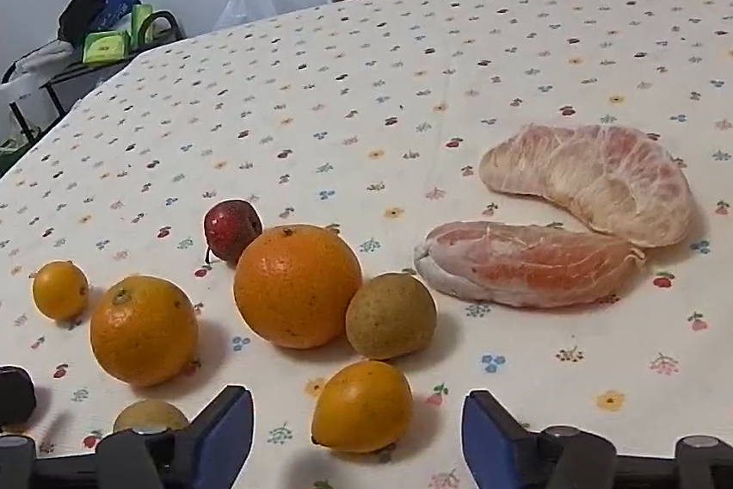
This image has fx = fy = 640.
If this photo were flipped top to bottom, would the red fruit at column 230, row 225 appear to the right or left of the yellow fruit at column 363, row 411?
Left
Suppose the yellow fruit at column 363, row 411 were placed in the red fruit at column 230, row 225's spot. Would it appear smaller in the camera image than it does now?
Yes
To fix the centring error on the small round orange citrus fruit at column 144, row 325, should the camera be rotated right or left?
Left
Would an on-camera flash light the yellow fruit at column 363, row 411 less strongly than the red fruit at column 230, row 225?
No
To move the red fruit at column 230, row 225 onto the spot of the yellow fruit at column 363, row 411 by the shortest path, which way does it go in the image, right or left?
Right
